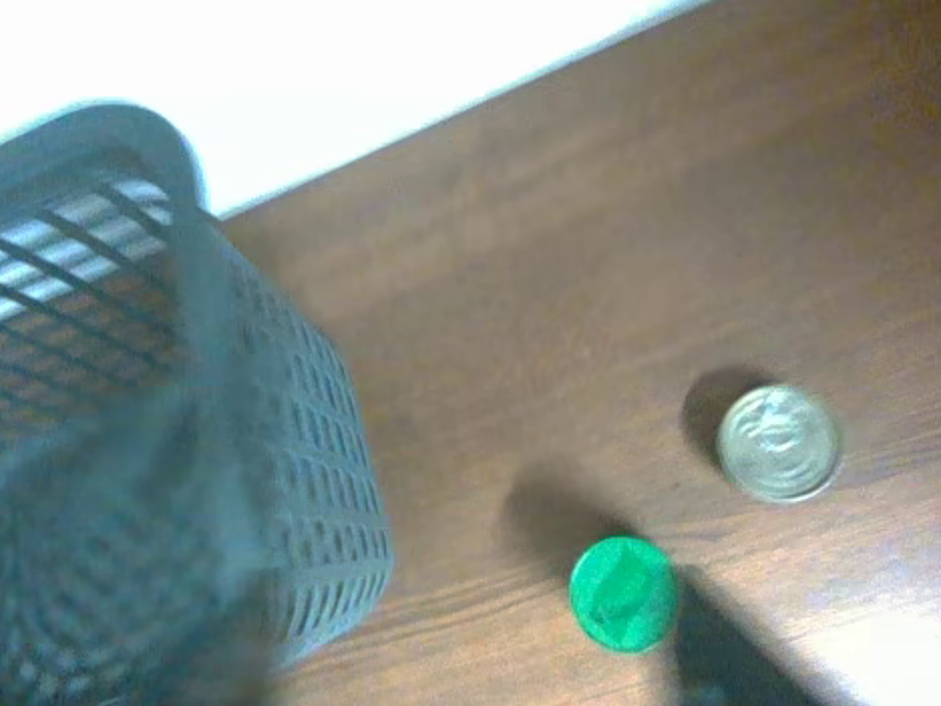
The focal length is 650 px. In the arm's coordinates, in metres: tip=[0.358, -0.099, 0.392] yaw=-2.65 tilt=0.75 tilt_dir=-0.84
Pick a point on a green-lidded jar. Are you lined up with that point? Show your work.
Green-lidded jar: at (620, 580)
Spot straight below the gripper: (591, 567)
Error right in the image ~ 0.017 m
Error up in the image ~ -0.007 m
Image right, in the arm's axes = (cos(yaw), sin(yaw)) = (cos(-2.65), sin(-2.65)) = (-0.882, -0.472)
Image up, in the arm's axes = (-sin(yaw), cos(yaw)) = (0.472, -0.882)
Move = error right * image right + error up * image up = 0.017 * (-0.882, -0.472) + (-0.007) * (0.472, -0.882) = (-0.018, -0.002) m
New position = tip + move = (0.358, -0.099) + (-0.018, -0.002) = (0.340, -0.101) m
Length of the move = sqrt((-0.018)**2 + (-0.002)**2) = 0.018 m
Lined up (within 0.02 m)? 0.018 < 0.02, so yes
